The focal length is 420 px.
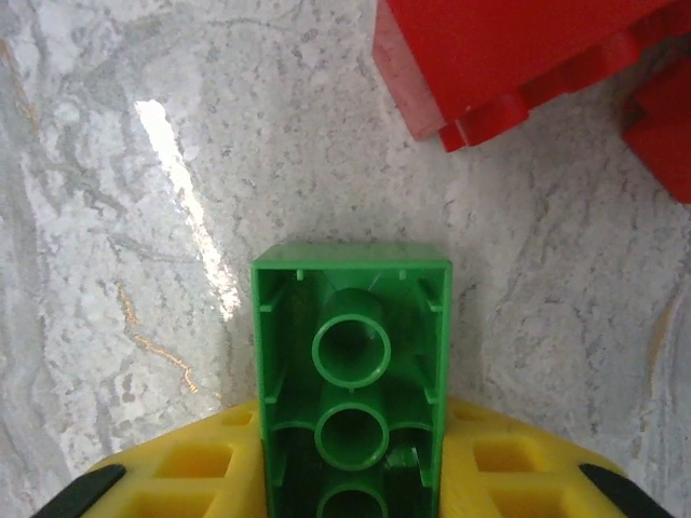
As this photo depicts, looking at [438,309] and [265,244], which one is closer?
[438,309]

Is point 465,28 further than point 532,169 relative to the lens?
No

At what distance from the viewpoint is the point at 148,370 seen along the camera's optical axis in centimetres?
9.5

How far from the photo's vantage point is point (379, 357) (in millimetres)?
75

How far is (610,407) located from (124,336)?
11.0cm

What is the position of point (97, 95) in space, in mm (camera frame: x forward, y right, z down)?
(84, -50, -33)

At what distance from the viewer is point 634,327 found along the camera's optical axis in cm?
9.0

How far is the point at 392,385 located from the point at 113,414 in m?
0.07

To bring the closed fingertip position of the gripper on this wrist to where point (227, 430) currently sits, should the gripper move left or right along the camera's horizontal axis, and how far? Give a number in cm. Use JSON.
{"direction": "left", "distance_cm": 2.2}

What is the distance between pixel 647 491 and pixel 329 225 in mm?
96

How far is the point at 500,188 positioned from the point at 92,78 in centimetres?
8.5

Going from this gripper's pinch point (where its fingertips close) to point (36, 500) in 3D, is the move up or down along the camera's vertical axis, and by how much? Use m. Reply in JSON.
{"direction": "down", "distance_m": 0.024}

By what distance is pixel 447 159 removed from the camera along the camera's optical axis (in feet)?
0.28

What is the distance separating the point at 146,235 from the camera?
89 mm

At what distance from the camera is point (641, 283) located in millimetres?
88

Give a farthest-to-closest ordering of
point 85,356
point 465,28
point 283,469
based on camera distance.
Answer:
point 85,356 → point 283,469 → point 465,28

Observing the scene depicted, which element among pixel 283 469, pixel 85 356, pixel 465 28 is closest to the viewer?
pixel 465 28

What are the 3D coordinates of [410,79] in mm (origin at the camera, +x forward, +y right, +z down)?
(61, 9, -26)

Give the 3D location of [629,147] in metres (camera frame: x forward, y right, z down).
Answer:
(0.083, 0.056, -0.022)

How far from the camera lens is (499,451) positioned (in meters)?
0.07

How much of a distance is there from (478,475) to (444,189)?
0.05 m

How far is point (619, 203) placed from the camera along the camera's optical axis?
0.280 ft

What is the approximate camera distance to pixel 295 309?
0.09m

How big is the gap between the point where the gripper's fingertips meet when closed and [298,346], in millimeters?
21

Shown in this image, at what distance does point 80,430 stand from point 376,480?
71mm

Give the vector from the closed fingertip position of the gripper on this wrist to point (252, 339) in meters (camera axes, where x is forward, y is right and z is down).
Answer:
(0.000, -0.022, -0.018)
